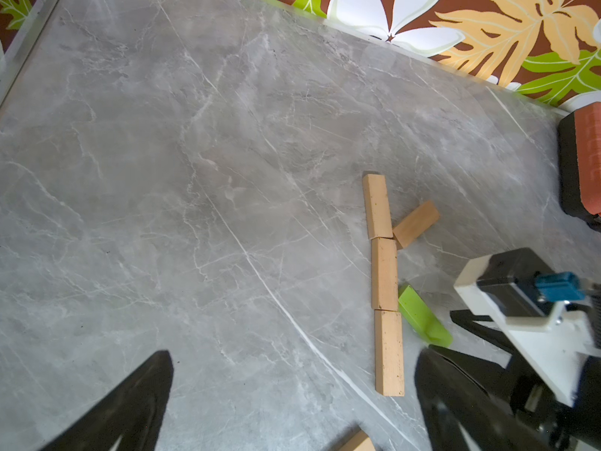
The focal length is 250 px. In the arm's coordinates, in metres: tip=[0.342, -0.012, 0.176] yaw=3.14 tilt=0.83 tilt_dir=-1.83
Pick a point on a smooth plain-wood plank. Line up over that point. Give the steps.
Smooth plain-wood plank: at (385, 273)
Spot straight below the gripper: (248, 334)
Offset right in the image ≈ 0.148 m
Offset up in the image ≈ 0.057 m
Image right, in the arm's axes = (cos(yaw), sin(yaw)) = (cos(3.14), sin(3.14)) = (-1.000, 0.002)
Image up, in the arm's axes = (-sin(yaw), cos(yaw)) = (-0.002, -1.000)
Move = offset right · image right + offset up · image up = 0.148 · (-1.000, 0.002) + 0.057 · (-0.002, -1.000) = (-0.148, -0.057) m
Target = tip + move = (0.342, -0.012) + (-0.148, -0.057) = (0.194, -0.069) m
Distance to move = √((-0.148)² + (-0.057)²) = 0.159 m
Lined up already (within 0.02 m)? 0.159 ≥ 0.02, so no
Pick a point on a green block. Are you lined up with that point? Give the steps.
Green block: at (415, 311)
Spot straight below the gripper: (248, 334)
Offset right in the image ≈ 0.183 m
Offset up in the image ≈ 0.019 m
Image right, in the arm's axes = (cos(yaw), sin(yaw)) = (cos(3.14), sin(3.14)) = (-1.000, 0.002)
Image up, in the arm's axes = (-sin(yaw), cos(yaw)) = (-0.002, -1.000)
Move = offset right · image right + offset up · image up = 0.183 · (-1.000, 0.002) + 0.019 · (-0.002, -1.000) = (-0.183, -0.019) m
Target = tip + move = (0.342, -0.012) + (-0.183, -0.019) = (0.159, -0.031) m
Distance to move = √((-0.183)² + (-0.019)²) = 0.184 m
Lined up (within 0.02 m)? 0.184 ≥ 0.02, so no
